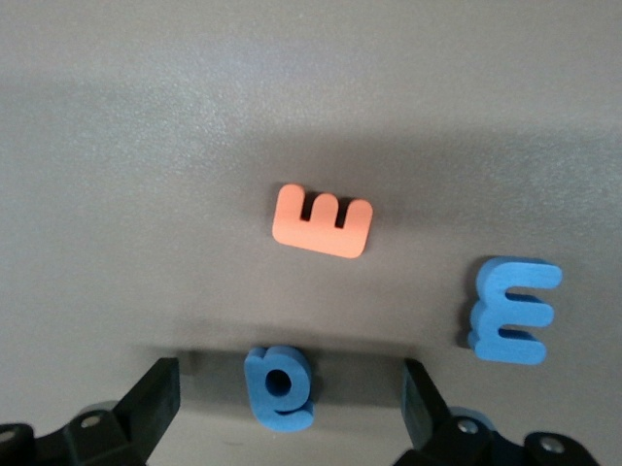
- For a two-finger grasp, how wide is the orange letter @ (323, 222), in mm? Leave out the unit.
= 20
- How long would a straight line from the small blue letter @ (280, 386) to the orange letter @ (323, 222) be, in mm? Leave out the unit.
= 68
- Measure longest side of the orange letter @ (323, 222). In mm, please. Leave out the unit.
= 32
